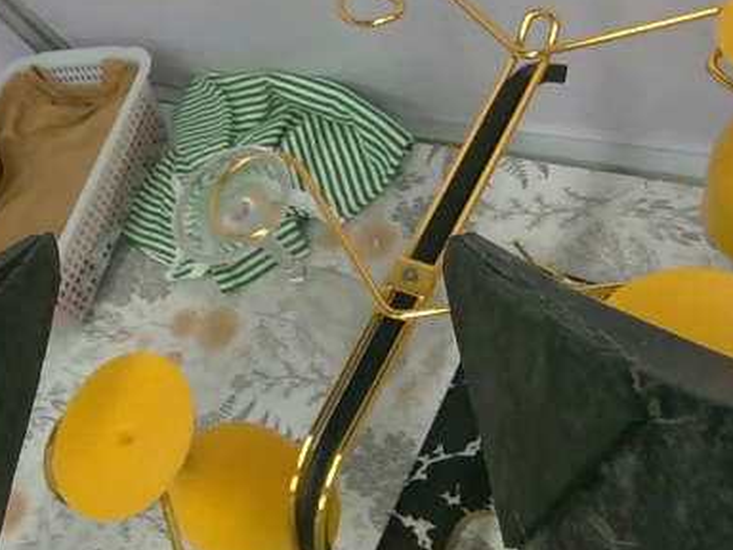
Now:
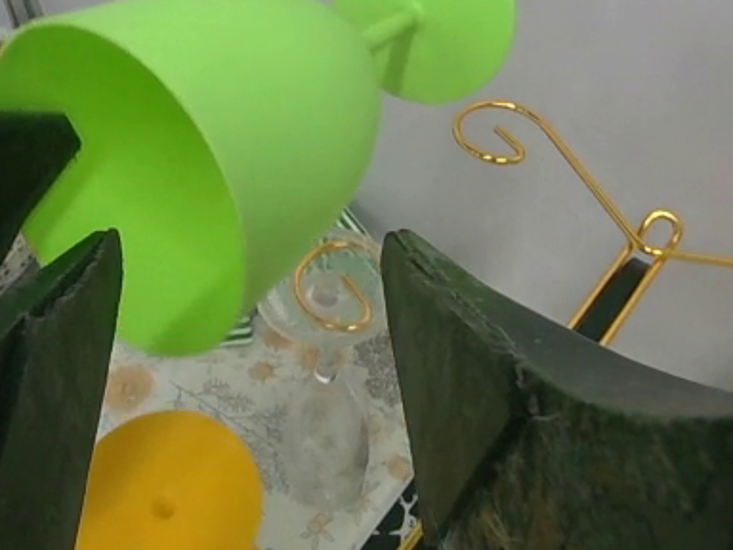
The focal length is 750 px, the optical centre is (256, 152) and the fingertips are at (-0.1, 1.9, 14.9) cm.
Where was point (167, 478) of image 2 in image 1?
[125, 413]
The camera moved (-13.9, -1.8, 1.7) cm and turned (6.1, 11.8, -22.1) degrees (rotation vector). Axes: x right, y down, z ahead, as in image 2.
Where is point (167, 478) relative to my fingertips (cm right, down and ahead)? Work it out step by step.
In image 1: (125, 413)
Lens distortion: small
Corrected for the turn = (125, 413) rotated by (-6.1, -11.8, 22.1) degrees = (-167, 419)
Parallax in x = -167 - 167 = -334 px
Pixels from centre = -167 - 256 = -423 px
Depth = (focal length × move right - pixels from centre × move ahead) / parallax = (750 × (-13.9) - (-423) × 1.7) / (-334) = (-10425 - (-719.1)) / (-334) = -9705.9 / (-334) = 29.1 cm
Right of the camera = (x - centre x) × depth / focal length = (167 - 256) × 29.1 / 750 = -3.5 cm
Down from the camera = (y - centre y) × depth / focal length = (478 - 152) × 29.1 / 750 = 12.6 cm
Offset = (right, down, depth) - fingertips = (-3.5, 12.6, 29.1) - (-0.1, 1.9, 14.9) = (-3.4, 10.7, 14.2) cm
Between the fingers? no
